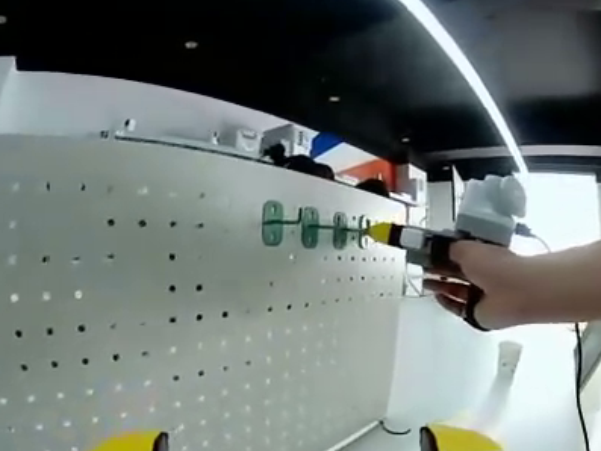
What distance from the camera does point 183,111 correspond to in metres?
2.772

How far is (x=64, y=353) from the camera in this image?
17.3cm

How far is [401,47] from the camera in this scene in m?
2.498

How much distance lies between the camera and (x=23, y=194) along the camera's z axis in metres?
0.160

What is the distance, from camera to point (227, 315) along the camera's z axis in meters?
0.274

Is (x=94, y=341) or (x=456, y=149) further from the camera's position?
(x=456, y=149)

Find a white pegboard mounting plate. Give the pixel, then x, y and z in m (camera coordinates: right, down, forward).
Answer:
(105, 323), at (-0.146, 0.067, 0.199)

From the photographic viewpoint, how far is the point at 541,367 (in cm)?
66.2

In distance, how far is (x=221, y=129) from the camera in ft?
9.991

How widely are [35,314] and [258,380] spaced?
22.1cm

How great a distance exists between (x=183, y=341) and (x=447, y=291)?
0.963 feet

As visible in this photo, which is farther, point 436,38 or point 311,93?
point 311,93

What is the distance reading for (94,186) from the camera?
0.199 m

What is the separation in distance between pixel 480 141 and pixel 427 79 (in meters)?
1.934

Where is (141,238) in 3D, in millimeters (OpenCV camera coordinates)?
(-121, 6, 224)

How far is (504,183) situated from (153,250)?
13.03 inches

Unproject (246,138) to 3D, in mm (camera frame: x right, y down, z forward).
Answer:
(-477, -792, 2783)

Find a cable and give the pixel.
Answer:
(582, 413)

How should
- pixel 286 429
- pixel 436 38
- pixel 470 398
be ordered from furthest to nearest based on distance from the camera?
pixel 436 38 > pixel 470 398 > pixel 286 429
